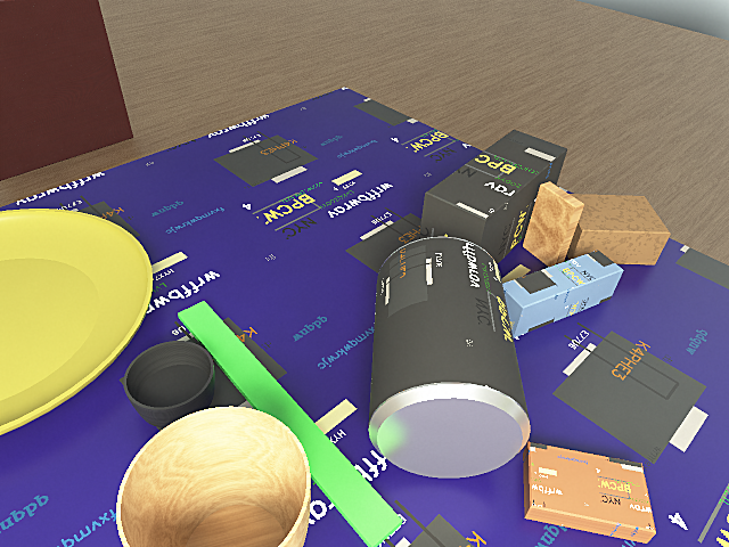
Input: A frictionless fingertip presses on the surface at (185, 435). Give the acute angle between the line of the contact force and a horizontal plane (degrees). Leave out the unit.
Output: 2
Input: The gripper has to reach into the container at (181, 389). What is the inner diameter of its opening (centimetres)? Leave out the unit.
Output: 4
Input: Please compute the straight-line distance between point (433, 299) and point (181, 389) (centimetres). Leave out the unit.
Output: 15
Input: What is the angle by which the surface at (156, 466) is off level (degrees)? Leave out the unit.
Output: 87
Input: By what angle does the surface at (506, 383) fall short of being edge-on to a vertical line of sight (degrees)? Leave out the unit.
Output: 54
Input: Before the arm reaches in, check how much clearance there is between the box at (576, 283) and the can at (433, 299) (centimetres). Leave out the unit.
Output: 1
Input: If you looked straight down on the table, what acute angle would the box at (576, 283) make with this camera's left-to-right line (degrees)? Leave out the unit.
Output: 27
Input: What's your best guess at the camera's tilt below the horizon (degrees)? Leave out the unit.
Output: 41
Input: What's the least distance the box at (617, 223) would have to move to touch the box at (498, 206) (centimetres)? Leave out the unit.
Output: 1
